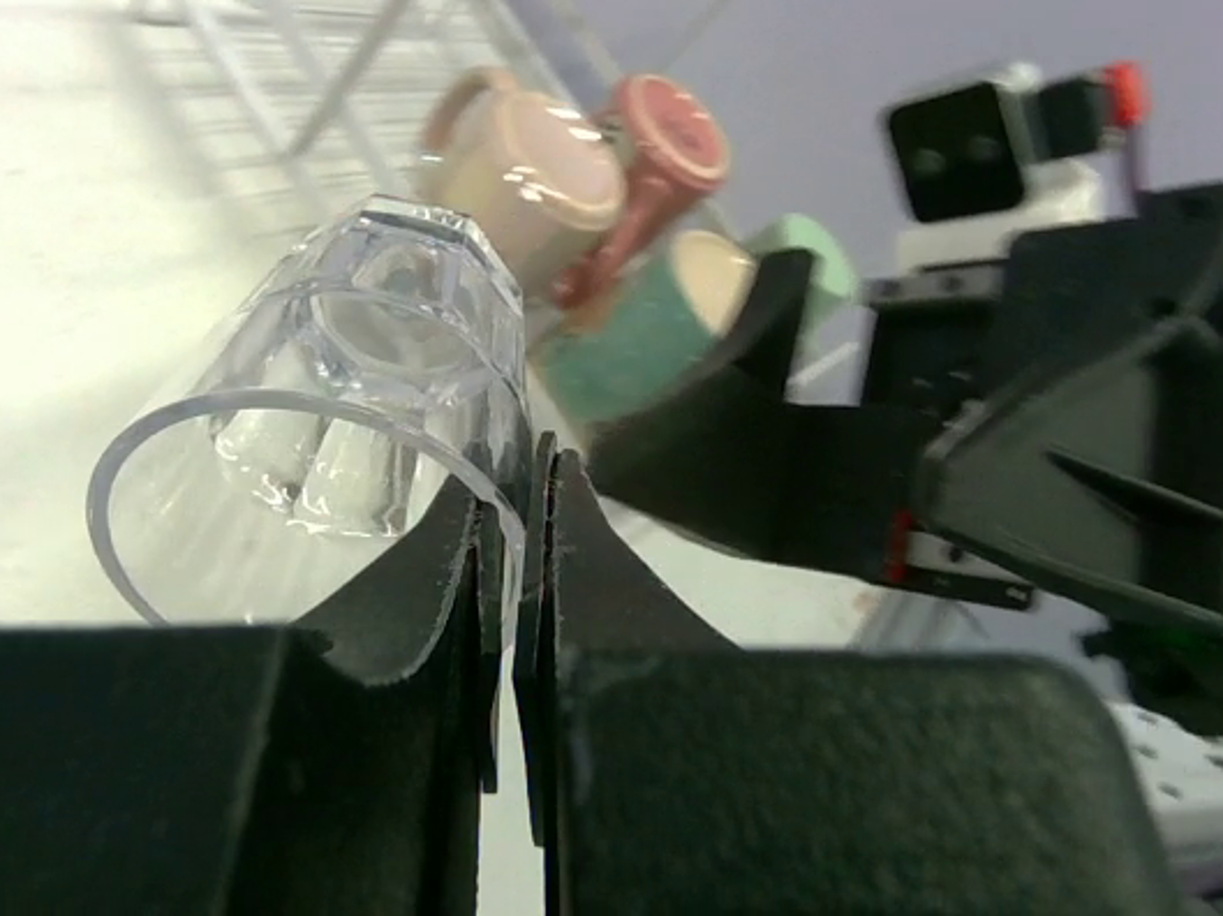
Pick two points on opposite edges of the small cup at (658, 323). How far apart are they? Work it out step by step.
Physical span ≈ 11.8 cm
Opposite edges: (553, 402), (748, 256)
Span in pixels = √((748 − 553)² + (402 − 256)²) = 244 px
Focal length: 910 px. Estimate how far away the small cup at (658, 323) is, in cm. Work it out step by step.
Distance = focal length × physical span ÷ span in pixels = 910 × 11.8 ÷ 244 = 44.0 cm
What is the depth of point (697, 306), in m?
0.395
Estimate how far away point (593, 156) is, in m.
0.446
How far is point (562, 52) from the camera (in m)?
0.825
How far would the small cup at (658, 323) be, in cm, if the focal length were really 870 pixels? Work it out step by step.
Distance = focal length × physical span ÷ span in pixels = 870 × 11.8 ÷ 244 = 42.1 cm
